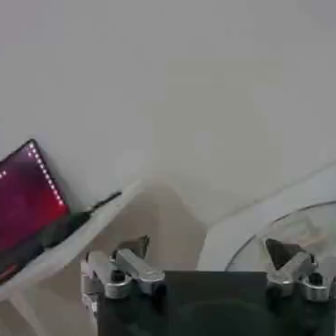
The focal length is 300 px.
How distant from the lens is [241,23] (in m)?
0.615

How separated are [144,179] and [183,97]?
246mm

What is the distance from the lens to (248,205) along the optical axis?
2.497 feet

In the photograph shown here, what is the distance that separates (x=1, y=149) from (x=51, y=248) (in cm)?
45.6

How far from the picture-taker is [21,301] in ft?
3.234

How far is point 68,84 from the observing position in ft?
2.582

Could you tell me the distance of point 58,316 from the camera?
105.9 cm

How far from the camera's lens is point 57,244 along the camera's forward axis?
23.99 inches

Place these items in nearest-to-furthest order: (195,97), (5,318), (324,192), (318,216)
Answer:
(318,216) → (324,192) → (195,97) → (5,318)

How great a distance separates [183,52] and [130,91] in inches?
6.40

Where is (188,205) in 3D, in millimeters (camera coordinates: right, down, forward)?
(57, 100, 812)

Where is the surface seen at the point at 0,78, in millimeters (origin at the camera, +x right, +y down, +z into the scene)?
(-444, -240, 840)

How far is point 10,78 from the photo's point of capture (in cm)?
83.2

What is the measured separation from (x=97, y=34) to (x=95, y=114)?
193 millimetres

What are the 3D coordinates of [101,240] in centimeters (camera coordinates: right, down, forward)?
(-19.9, 22.1, 93.7)

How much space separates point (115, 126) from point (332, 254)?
576 mm

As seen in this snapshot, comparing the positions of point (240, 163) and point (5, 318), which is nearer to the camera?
point (240, 163)

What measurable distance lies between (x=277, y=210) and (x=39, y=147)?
66.7cm

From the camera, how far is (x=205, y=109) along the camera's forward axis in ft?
2.308

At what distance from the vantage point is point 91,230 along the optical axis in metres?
0.577

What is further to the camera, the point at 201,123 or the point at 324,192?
the point at 201,123

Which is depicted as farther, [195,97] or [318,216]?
[195,97]

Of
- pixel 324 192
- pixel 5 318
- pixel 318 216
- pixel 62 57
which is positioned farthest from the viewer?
pixel 5 318
